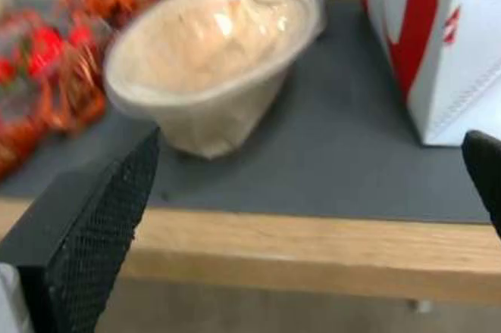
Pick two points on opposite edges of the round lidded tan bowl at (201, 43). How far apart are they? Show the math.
Physical span ~ 13.1 cm
Edges: (151, 9), (277, 94)
Span in pixels = sqrt((277 - 151)**2 + (94 - 9)**2) = 152 px
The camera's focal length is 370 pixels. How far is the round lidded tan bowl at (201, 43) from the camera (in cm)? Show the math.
Depth = focal length * physical span / span in pixels = 370 * 13.1 / 152 = 31.9 cm
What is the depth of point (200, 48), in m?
0.351
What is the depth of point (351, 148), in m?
0.298
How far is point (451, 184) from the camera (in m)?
0.263
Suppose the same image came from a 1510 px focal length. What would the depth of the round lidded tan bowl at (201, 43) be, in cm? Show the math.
Depth = focal length * physical span / span in pixels = 1510 * 13.1 / 152 = 130.1 cm
